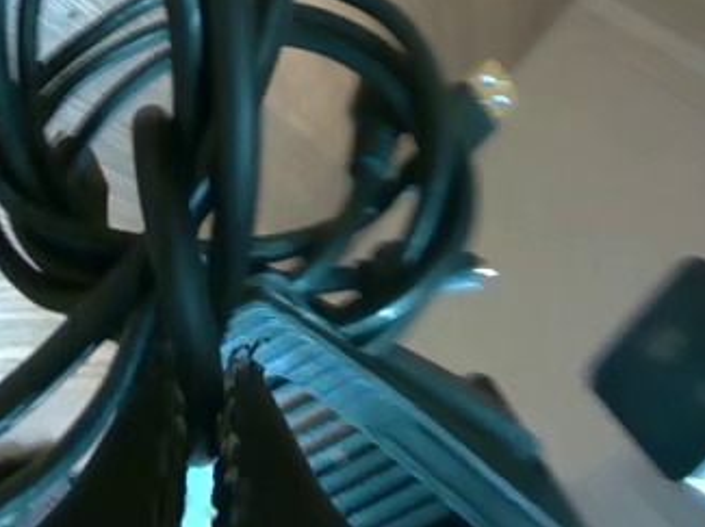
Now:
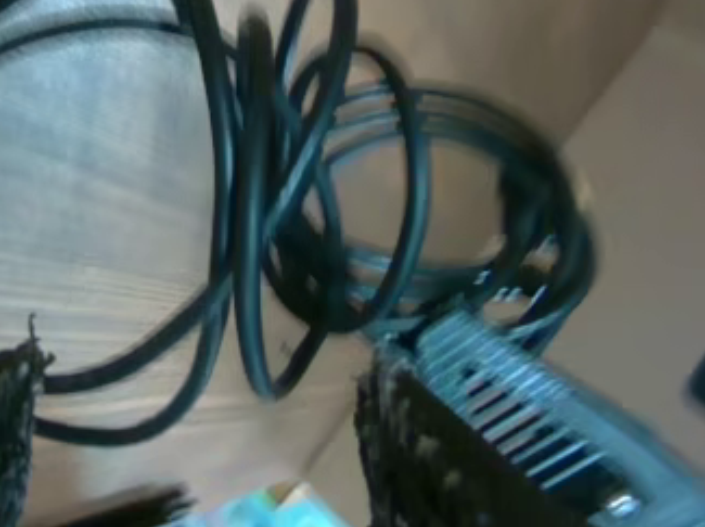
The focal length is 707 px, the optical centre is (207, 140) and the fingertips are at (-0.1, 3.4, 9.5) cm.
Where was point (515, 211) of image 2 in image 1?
[367, 138]
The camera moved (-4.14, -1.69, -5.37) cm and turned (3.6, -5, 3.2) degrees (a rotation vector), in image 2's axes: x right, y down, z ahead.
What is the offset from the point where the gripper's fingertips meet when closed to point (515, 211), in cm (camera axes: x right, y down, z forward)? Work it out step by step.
Same point in image 1: (367, 138)
Lens distortion: small
With the camera's turn undone = (367, 138) rotated by (-3.6, 5, -3.2) degrees = (434, 172)
Shift in x = 434 - 515 = -81 px
Pixels from centre = 434 - 207 = 227 px
Depth = (focal length * move right - pixels from centre * move ahead) / shift = (707 * (-4.14) - 227 * (-5.37)) / (-81) = (-2926.98 - (-1218.99)) / (-81) = -1707.99 / (-81) = 21.1 cm
Right of the camera = (x - centre x) * depth / focal length = (515 - 207) * 21.1 / 707 = 9.2 cm
Down from the camera = (y - centre y) * depth / focal length = (211 - 140) * 21.1 / 707 = 2.1 cm
Offset = (right, down, depth) - fingertips = (9.2, 2.1, 21.1) - (-0.1, 3.4, 9.5) = (9.3, -1.3, 11.6) cm
Between the fingers? no
